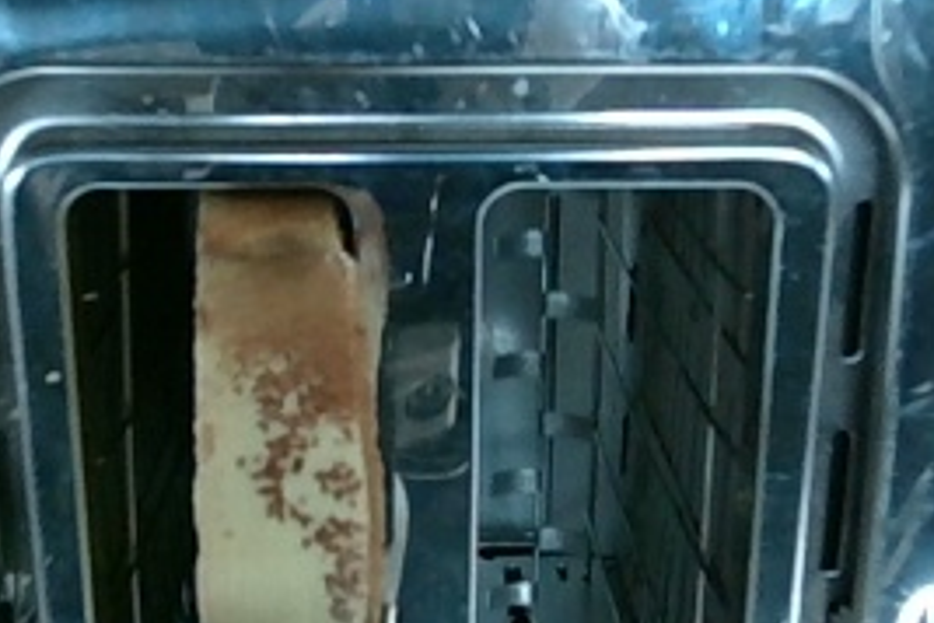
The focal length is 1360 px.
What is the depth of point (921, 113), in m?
0.162
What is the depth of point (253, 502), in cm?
13.9
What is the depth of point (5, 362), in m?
0.175
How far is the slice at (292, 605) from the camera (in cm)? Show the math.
Physical size ≈ 1.9 cm
Opposite edges: (195, 608), (384, 604)
Size in pixels = √((384 - 195)² + (608 - 604)²) = 189 px
Depth = focal length · physical size / size in pixels = 1360 · 1.9 / 189 = 13.7 cm
